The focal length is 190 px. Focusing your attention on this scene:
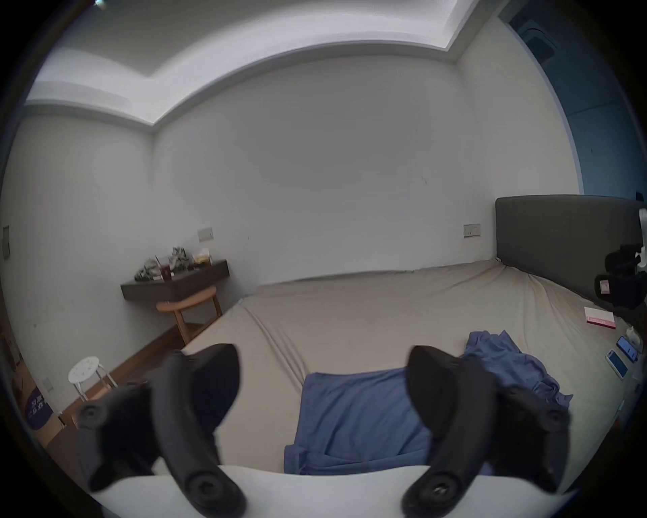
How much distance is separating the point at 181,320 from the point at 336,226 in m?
1.191

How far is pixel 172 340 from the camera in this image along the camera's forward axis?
156.5 centimetres

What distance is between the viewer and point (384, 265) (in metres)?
1.364

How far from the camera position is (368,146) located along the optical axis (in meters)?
1.196

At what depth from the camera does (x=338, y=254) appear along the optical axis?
1.391 m

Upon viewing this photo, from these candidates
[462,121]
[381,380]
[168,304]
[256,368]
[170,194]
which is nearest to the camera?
[381,380]

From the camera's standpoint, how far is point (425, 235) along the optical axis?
128.0cm

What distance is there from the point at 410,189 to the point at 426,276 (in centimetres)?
62.0

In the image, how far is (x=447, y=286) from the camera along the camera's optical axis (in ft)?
3.075

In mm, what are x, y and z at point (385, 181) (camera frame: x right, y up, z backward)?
(435, 553, -1238)

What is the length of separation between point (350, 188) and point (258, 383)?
49.00 inches

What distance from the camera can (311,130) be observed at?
1.216 meters

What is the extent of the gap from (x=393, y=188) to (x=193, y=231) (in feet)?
5.709

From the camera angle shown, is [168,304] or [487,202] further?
[487,202]

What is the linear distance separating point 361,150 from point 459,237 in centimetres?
98.9

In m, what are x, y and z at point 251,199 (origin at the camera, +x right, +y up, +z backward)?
(-0.567, 0.469, -1.382)

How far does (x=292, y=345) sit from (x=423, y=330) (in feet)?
1.633

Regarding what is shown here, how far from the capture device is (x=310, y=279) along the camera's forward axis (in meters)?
1.454

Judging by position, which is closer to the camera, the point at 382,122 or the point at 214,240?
the point at 382,122

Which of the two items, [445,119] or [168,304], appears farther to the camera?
[445,119]

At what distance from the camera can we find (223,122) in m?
1.259

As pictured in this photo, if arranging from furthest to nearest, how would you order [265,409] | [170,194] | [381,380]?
1. [170,194]
2. [381,380]
3. [265,409]

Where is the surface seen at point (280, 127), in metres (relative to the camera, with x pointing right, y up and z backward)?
(-0.333, 1.026, -1.232)
